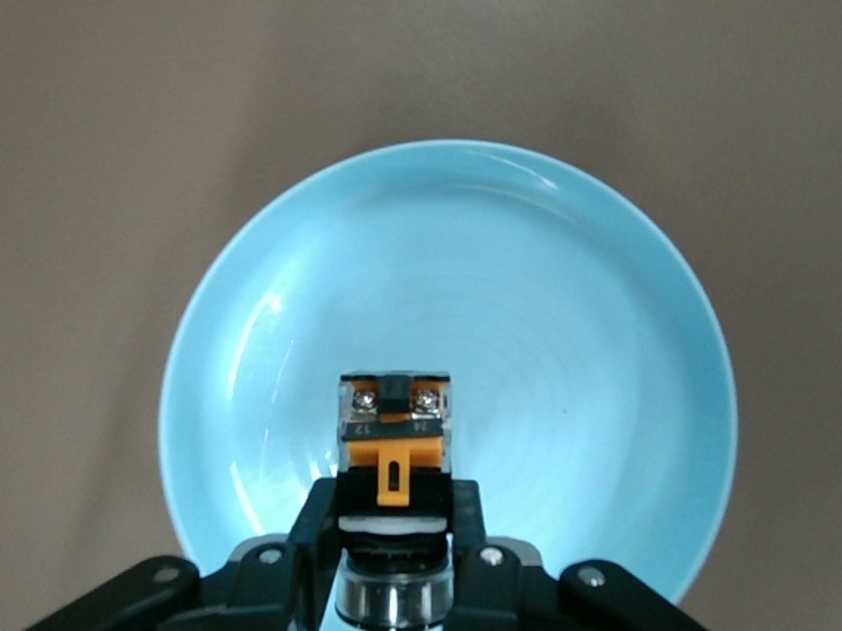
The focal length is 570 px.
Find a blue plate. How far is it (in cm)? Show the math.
Location: (476, 260)
Edges: (173, 347), (732, 379)
Apparent size = √((732 − 173)² + (379 − 347)²) = 560 px
Actual size ≈ 18.0 cm
Distance from the camera = focal length × actual size ÷ apparent size = 570 × 18.0 ÷ 560 = 18.3 cm
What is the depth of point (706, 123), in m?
0.208
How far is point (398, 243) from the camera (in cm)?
19.4
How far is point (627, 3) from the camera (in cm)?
20.6
